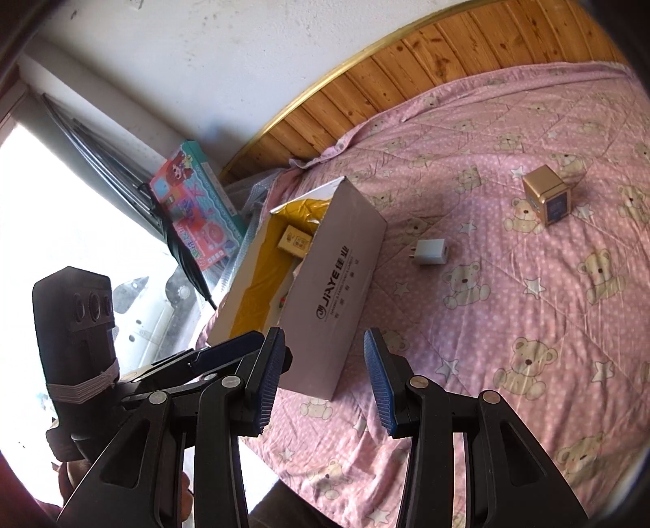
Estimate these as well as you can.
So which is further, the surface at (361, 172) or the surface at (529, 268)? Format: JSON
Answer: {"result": "surface at (361, 172)"}
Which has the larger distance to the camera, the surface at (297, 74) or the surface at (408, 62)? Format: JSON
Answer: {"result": "surface at (297, 74)"}
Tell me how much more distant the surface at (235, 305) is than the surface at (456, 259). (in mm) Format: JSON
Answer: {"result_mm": 170}
